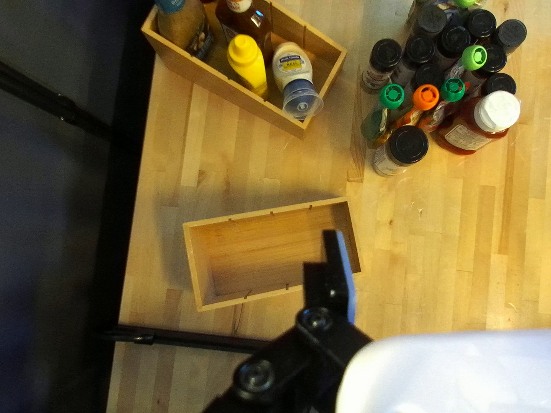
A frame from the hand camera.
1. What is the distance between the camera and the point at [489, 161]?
Around 67.8 cm
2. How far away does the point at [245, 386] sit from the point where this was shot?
Around 9.2 cm
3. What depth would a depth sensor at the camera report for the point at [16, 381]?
Around 65.6 cm
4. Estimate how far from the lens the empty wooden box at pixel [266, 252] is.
Around 66.9 cm
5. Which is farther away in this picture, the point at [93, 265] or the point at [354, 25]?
The point at [93, 265]
